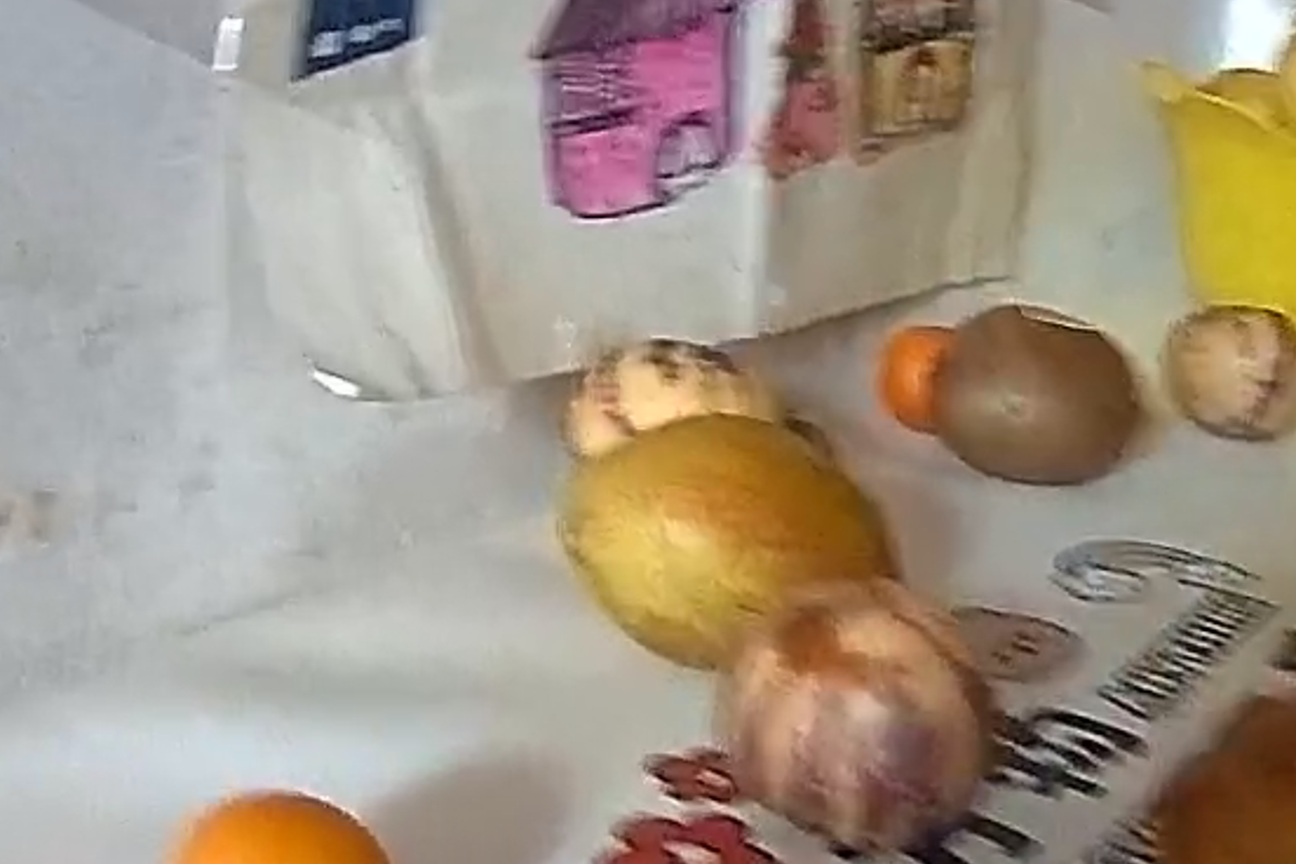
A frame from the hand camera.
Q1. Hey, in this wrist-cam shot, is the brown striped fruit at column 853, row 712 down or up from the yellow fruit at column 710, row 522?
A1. Down

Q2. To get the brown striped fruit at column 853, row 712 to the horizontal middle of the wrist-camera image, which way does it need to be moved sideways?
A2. Left

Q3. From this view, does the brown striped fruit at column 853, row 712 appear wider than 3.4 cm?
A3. Yep

